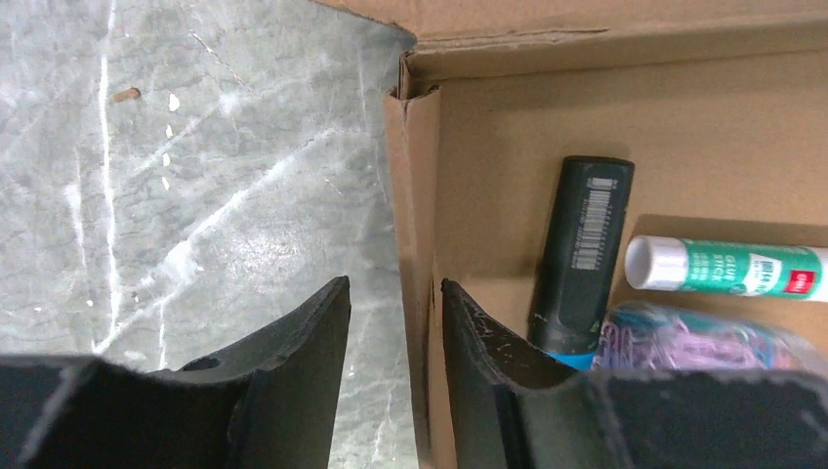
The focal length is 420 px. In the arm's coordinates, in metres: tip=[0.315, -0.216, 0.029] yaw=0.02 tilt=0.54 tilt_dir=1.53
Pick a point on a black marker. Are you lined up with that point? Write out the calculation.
Black marker: at (582, 245)
Going straight down, the gripper lands at: (396, 265)
Offset right in the picture ≈ 0.065 m
Offset up in the picture ≈ 0.016 m
Picture right, in the arm's axes = (cos(yaw), sin(yaw)) = (cos(0.02), sin(0.02)) = (1.000, 0.020)
Picture up, in the arm's axes = (-sin(yaw), cos(yaw)) = (-0.020, 1.000)
Move = offset right · picture right + offset up · picture up = 0.065 · (1.000, 0.020) + 0.016 · (-0.020, 1.000) = (0.065, 0.017) m
Goal = tip + move = (0.315, -0.216) + (0.065, 0.017) = (0.380, -0.199) m
Distance to move = √(0.065² + 0.017²) = 0.067 m
Lined up (within 0.02 m)? 0.067 ≥ 0.02, so no
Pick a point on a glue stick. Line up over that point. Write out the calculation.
Glue stick: at (724, 267)
Going straight down, the gripper lands at: (396, 265)
Offset right in the picture ≈ 0.113 m
Offset up in the picture ≈ 0.010 m
Picture right, in the arm's axes = (cos(yaw), sin(yaw)) = (cos(0.02), sin(0.02)) = (1.000, 0.020)
Picture up, in the arm's axes = (-sin(yaw), cos(yaw)) = (-0.020, 1.000)
Move = offset right · picture right + offset up · picture up = 0.113 · (1.000, 0.020) + 0.010 · (-0.020, 1.000) = (0.113, 0.012) m
Goal = tip + move = (0.315, -0.216) + (0.113, 0.012) = (0.428, -0.204) m
Distance to move = √(0.113² + 0.012²) = 0.114 m
Lined up to begin with (within 0.02 m)? 0.114 ≥ 0.02, so no
